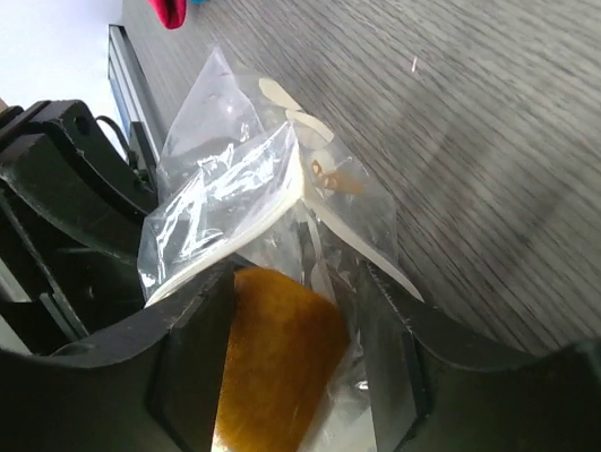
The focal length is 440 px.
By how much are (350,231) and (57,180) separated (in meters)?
0.10

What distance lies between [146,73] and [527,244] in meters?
0.41

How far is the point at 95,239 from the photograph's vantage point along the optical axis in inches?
5.94

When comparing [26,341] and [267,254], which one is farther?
[26,341]

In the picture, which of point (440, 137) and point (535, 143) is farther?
point (440, 137)

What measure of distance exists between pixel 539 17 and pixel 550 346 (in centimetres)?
7.1

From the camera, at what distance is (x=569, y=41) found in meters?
0.09

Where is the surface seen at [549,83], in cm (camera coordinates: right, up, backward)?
(5.3, 3.0, -9.2)

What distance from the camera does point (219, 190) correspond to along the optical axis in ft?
0.47

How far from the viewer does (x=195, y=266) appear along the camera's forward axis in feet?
0.44

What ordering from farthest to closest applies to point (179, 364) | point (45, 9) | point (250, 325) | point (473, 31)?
point (45, 9), point (250, 325), point (473, 31), point (179, 364)

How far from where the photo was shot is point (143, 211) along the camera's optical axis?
0.18 metres

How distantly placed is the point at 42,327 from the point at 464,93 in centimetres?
16.9

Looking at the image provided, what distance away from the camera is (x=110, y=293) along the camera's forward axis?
0.593 ft

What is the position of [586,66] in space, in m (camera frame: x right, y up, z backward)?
(0.056, 0.031, -0.085)

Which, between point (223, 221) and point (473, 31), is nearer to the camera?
point (473, 31)

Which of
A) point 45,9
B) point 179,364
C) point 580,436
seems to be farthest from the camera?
point 45,9

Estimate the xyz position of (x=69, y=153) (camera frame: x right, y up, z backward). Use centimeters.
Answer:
(-8.4, 2.6, -15.9)

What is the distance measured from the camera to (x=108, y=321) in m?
0.18

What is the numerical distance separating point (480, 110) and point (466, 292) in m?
0.05

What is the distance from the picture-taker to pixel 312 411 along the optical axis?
0.14 m

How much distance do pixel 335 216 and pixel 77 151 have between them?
0.10 metres

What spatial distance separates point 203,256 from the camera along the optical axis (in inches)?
5.29
